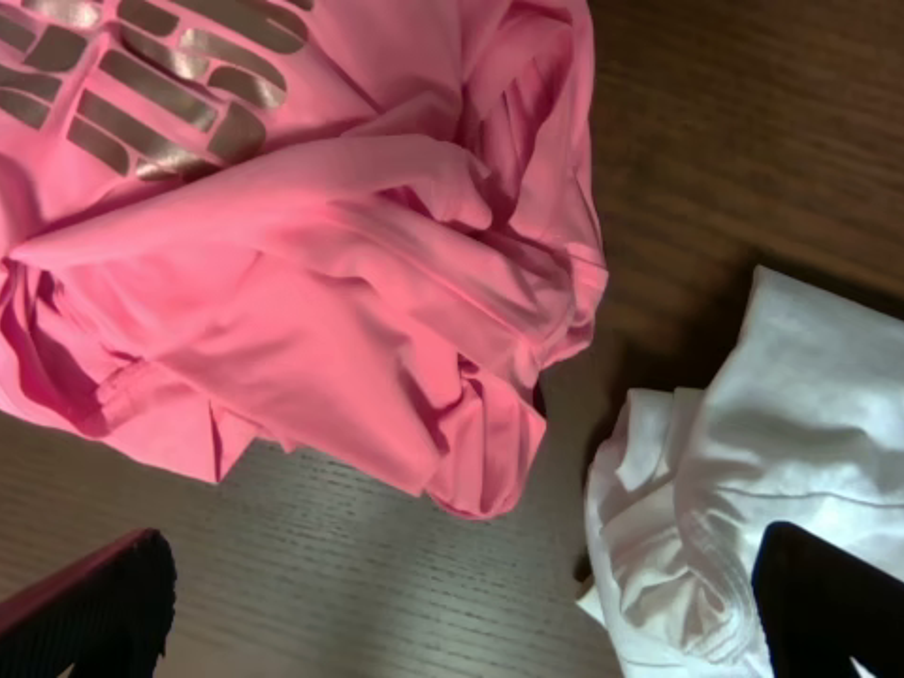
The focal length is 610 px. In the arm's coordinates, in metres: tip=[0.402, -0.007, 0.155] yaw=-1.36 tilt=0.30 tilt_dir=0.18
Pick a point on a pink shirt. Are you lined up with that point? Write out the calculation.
Pink shirt: at (326, 300)
Spot straight below the gripper: (444, 376)
Gap right in the picture: about -0.041 m
Gap up in the picture: about 0.028 m
Picture right, in the arm's axes = (cos(yaw), sin(yaw)) = (cos(-1.36), sin(-1.36)) = (0.209, -0.978)
Picture up, in the arm's axes = (-sin(yaw), cos(yaw)) = (0.978, 0.209)
Move = gap right * picture right + gap up * picture up = -0.041 * (0.209, -0.978) + 0.028 * (0.978, 0.209) = (0.019, 0.046) m
New position = tip + move = (0.402, -0.007) + (0.019, 0.046) = (0.421, 0.039) m
Distance to move = sqrt(0.019^2 + 0.046^2) = 0.050 m
Lined up (within 0.02 m)? 0.050 >= 0.02, so no
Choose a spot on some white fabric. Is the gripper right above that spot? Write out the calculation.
White fabric: at (863, 434)
Spot straight below the gripper: (444, 376)
Gap right in the picture: about 0.165 m
Gap up in the picture: about -0.024 m
Picture right, in the arm's axes = (cos(yaw), sin(yaw)) = (cos(-1.36), sin(-1.36)) = (0.209, -0.978)
Picture up, in the arm's axes = (-sin(yaw), cos(yaw)) = (0.978, 0.209)
Move = gap right * picture right + gap up * picture up = 0.165 * (0.209, -0.978) + (-0.024) * (0.978, 0.209) = (0.011, -0.166) m
New position = tip + move = (0.402, -0.007) + (0.011, -0.166) = (0.413, -0.173) m
Distance to move = sqrt(0.011^2 + (-0.166)^2) = 0.166 m
Lined up (within 0.02 m)? 0.166 >= 0.02, so no
